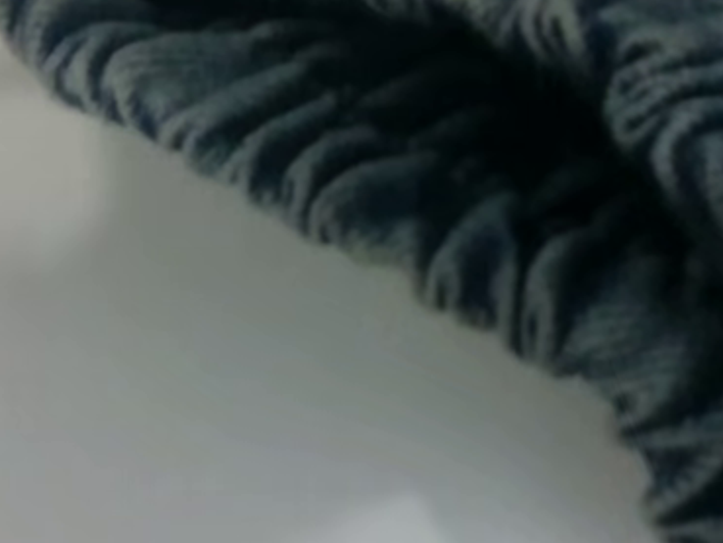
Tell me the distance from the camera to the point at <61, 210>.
17.5 cm

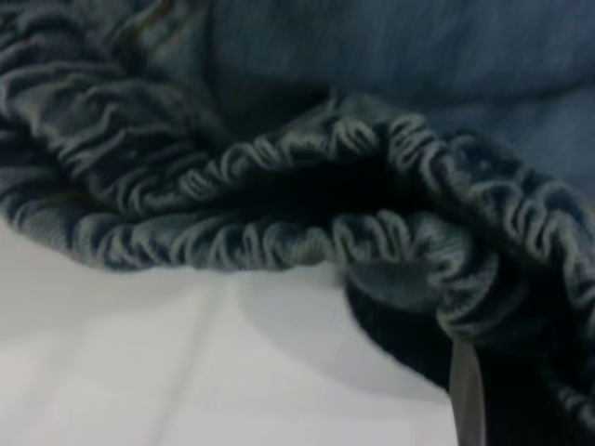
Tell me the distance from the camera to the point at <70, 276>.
15.5 cm

